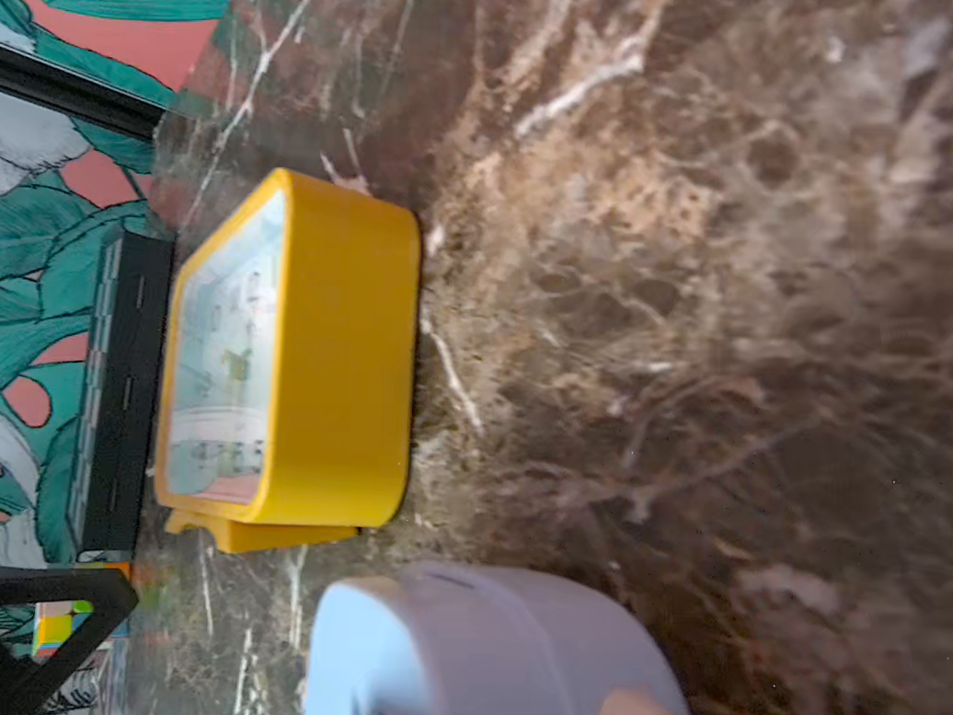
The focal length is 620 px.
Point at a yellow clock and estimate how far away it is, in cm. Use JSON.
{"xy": [332, 361], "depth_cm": 17.4}
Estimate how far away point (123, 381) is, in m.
0.481
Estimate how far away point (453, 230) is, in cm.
18.4
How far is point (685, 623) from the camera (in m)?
0.111
